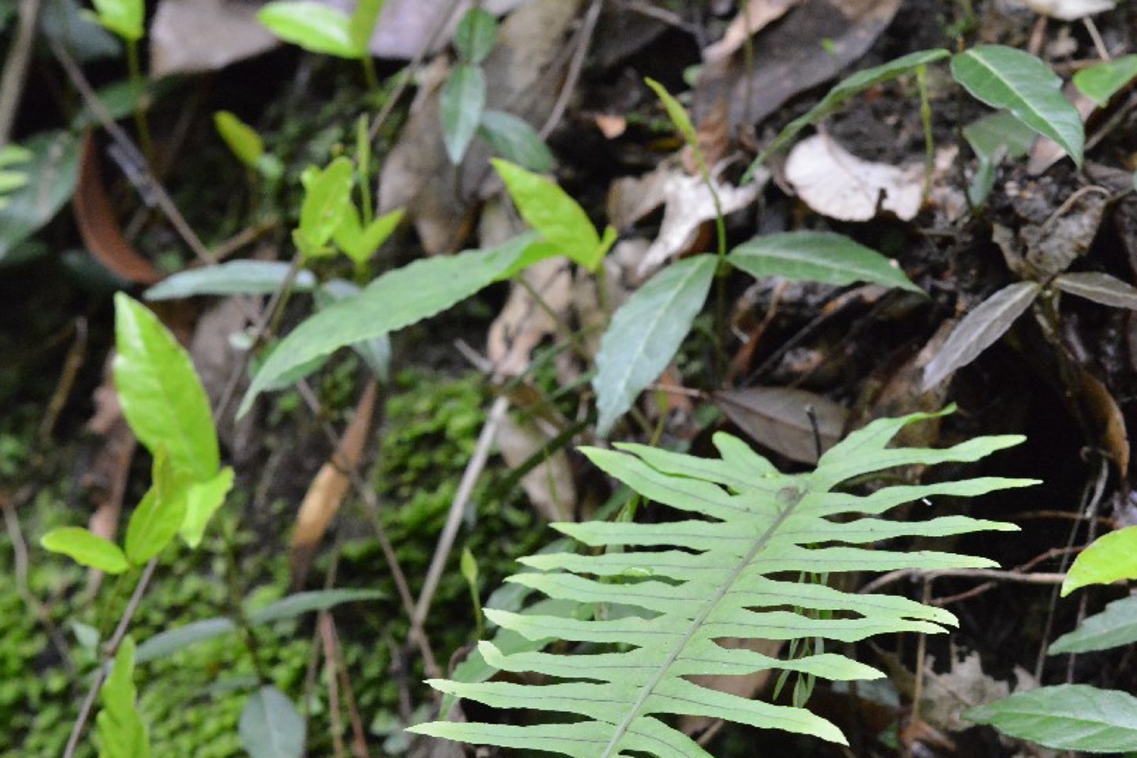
**What would a ruler say the pale green young leaf seen at [391, 308] is, lengthwise? Roughly is fine. Spell it out.**
nine centimetres

